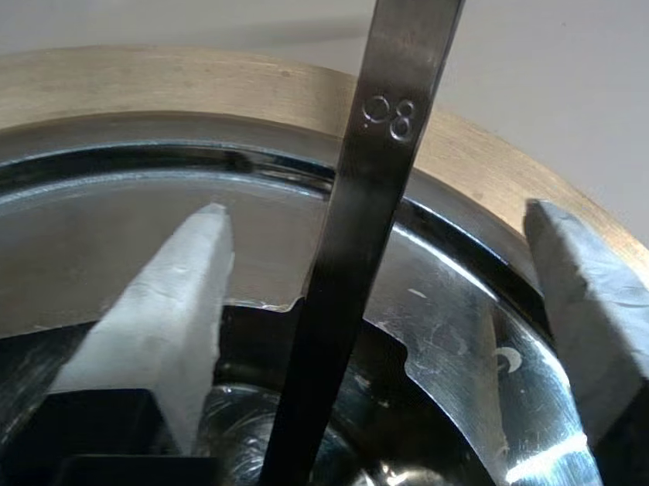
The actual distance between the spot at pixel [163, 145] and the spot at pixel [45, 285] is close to 5 cm.
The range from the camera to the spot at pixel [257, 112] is 15 cm.
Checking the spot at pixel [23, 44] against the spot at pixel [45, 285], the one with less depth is the spot at pixel [45, 285].
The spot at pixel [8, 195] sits 13 cm from the camera.
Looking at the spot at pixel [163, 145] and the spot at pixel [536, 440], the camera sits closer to the spot at pixel [536, 440].
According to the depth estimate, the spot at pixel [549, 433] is 12 cm from the camera.
